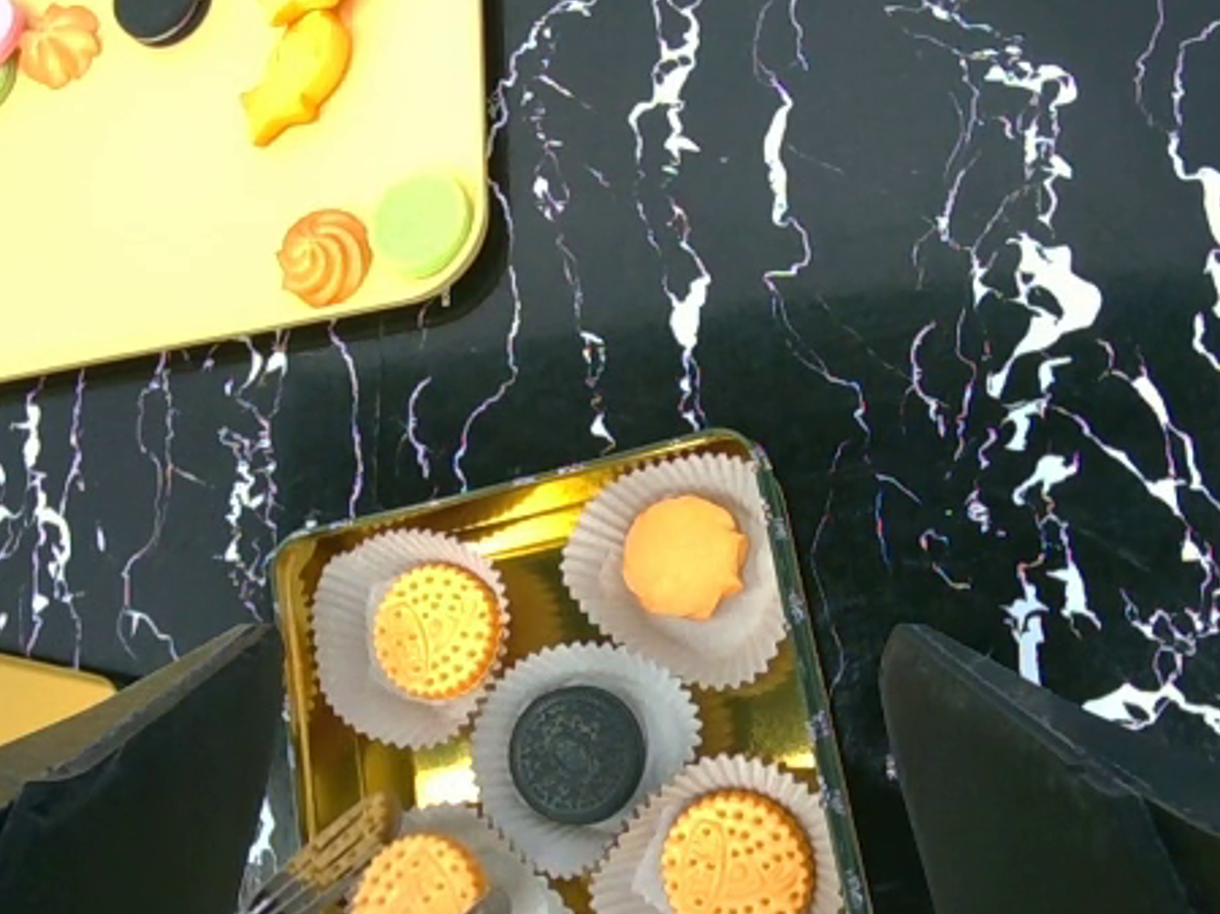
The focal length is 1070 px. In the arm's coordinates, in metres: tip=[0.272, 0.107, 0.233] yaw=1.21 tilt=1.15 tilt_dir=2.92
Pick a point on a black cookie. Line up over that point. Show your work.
Black cookie: pixel (576, 747)
Going straight down, the gripper lands at: (791, 731)
Error right in the picture ~ -0.069 m
Error up in the picture ~ -0.004 m
Picture right, in the arm's axes = (cos(yaw), sin(yaw)) = (cos(1.21), sin(1.21)) = (0.353, 0.936)
Picture up, in the arm's axes = (-sin(yaw), cos(yaw)) = (-0.936, 0.353)
Move = error right * picture right + error up * picture up = -0.069 * (0.353, 0.936) + (-0.004) * (-0.936, 0.353) = (-0.021, -0.066) m
New position = tip + move = (0.272, 0.107) + (-0.021, -0.066) = (0.251, 0.041) m
Distance to move = sqrt((-0.021)**2 + (-0.066)**2) = 0.069 m
Lined up before the move (within 0.02 m)? 0.069 >= 0.02, so no
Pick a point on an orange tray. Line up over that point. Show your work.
Orange tray: pixel (96, 221)
Going straight down, the gripper lands at: (791, 731)
Error right in the picture ~ -0.301 m
Error up in the picture ~ 0.237 m
Picture right, in the arm's axes = (cos(yaw), sin(yaw)) = (cos(1.21), sin(1.21)) = (0.353, 0.936)
Picture up, in the arm's axes = (-sin(yaw), cos(yaw)) = (-0.936, 0.353)
Move = error right * picture right + error up * picture up = -0.301 * (0.353, 0.936) + 0.237 * (-0.936, 0.353) = (-0.328, -0.198) m
New position = tip + move = (0.272, 0.107) + (-0.328, -0.198) = (-0.056, -0.091) m
Distance to move = sqrt((-0.328)**2 + (-0.198)**2) = 0.383 m
Lined up before the move (within 0.02 m)? 0.383 >= 0.02, so no
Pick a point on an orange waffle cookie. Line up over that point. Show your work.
Orange waffle cookie: pixel (437, 619)
Going straight down, the gripper lands at: (791, 731)
Error right in the picture ~ -0.120 m
Error up in the picture ~ 0.041 m
Picture right, in the arm's axes = (cos(yaw), sin(yaw)) = (cos(1.21), sin(1.21)) = (0.353, 0.936)
Picture up, in the arm's axes = (-sin(yaw), cos(yaw)) = (-0.936, 0.353)
Move = error right * picture right + error up * picture up = -0.120 * (0.353, 0.936) + 0.041 * (-0.936, 0.353) = (-0.081, -0.098) m
New position = tip + move = (0.272, 0.107) + (-0.081, -0.098) = (0.191, 0.009) m
Distance to move = sqrt((-0.081)**2 + (-0.098)**2) = 0.127 m
Lined up before the move (within 0.02 m)? 0.127 >= 0.02, so no
